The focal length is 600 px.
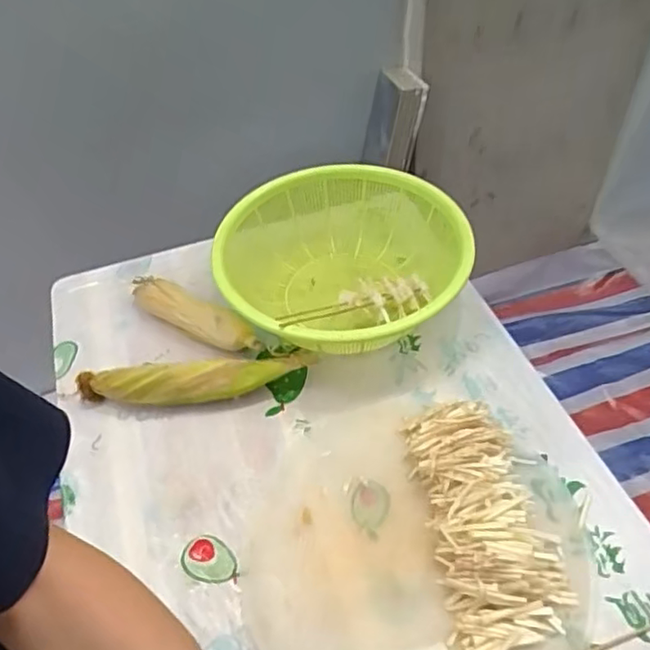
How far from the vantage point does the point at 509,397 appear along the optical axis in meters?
0.72

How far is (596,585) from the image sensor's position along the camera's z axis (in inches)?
22.75

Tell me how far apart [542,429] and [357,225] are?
0.39 m

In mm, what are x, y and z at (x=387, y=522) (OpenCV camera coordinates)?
(66, 206, 627)

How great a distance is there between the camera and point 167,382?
0.69 m

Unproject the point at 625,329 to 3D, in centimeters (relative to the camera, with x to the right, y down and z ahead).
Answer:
(86.2, 1.4, 171.2)

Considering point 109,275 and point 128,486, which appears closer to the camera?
point 128,486

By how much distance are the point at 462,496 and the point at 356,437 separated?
140mm

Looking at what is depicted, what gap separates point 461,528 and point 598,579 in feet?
0.46

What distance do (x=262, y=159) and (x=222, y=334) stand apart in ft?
3.29

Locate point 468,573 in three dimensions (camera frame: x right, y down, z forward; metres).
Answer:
(0.136, 0.234, 0.563)

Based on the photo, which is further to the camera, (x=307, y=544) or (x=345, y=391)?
(x=345, y=391)

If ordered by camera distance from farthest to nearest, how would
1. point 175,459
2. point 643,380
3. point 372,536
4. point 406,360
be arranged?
1. point 643,380
2. point 406,360
3. point 175,459
4. point 372,536

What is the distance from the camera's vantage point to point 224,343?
2.504ft

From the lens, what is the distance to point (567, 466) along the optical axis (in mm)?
663

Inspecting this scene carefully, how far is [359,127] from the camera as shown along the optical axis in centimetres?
137.1

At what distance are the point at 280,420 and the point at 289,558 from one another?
161mm

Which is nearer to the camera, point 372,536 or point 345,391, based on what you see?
point 372,536

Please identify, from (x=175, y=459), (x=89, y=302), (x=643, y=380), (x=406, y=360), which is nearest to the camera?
(x=175, y=459)

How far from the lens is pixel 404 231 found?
34.03 inches

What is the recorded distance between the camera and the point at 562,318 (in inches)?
67.05

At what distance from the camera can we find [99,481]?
675 mm

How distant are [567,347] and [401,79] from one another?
0.91m
